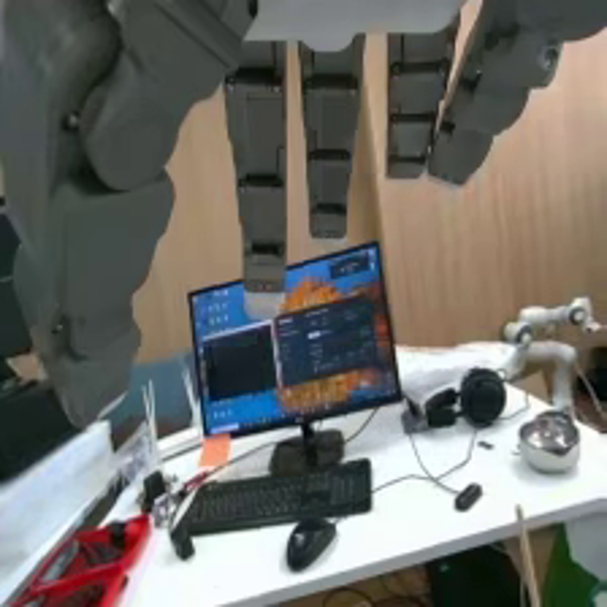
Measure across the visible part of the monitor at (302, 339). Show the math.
True span ≈ 53.2 cm
Opposite edges: (196, 356), (389, 327)
Span in the image = √((389 − 196)² + (356 − 327)²) = 195 px
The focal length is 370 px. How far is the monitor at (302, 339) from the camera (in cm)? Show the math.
Depth = focal length × true span / span in the image = 370 × 53.2 / 195 = 100.9 cm
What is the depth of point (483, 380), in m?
0.93
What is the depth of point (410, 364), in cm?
104.1
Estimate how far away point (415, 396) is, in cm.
105.0
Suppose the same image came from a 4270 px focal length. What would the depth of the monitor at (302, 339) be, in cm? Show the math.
Depth = focal length × true span / span in the image = 4270 × 53.2 / 195 = 1164.9 cm
